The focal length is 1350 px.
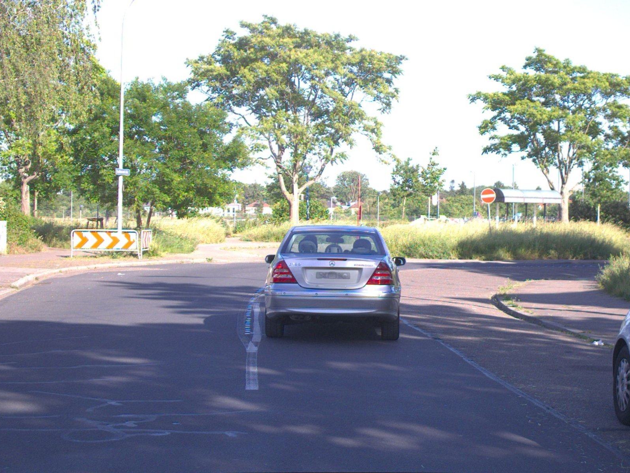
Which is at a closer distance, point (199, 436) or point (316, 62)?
point (199, 436)

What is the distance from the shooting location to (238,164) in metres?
51.4

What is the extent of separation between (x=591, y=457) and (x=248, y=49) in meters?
64.4

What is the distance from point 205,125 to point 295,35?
24.7 meters

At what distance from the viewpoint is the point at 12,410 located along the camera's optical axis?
1055 cm

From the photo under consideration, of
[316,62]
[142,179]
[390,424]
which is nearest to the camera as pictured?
[390,424]

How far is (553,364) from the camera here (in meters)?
14.5

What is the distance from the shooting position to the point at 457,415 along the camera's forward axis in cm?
1053

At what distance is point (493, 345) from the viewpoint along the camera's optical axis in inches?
652

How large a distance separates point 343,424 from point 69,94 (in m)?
33.9

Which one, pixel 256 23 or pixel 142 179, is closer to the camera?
pixel 142 179

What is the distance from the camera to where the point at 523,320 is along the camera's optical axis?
2133 cm

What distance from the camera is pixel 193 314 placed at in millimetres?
20989

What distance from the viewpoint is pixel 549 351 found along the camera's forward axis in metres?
16.1

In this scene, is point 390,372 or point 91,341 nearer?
point 390,372

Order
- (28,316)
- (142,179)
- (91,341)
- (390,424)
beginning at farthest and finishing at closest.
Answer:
(142,179)
(28,316)
(91,341)
(390,424)

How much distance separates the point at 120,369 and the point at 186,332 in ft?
14.0

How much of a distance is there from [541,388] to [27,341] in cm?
698

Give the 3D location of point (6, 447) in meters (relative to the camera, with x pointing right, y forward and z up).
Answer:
(-2.02, 8.89, -1.38)

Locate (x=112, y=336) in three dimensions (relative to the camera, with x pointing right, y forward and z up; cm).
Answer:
(-256, 1710, -126)

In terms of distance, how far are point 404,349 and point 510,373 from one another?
2408 millimetres

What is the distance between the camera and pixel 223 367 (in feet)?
44.6

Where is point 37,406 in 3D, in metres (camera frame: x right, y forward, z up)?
(-2.21, 10.79, -1.35)
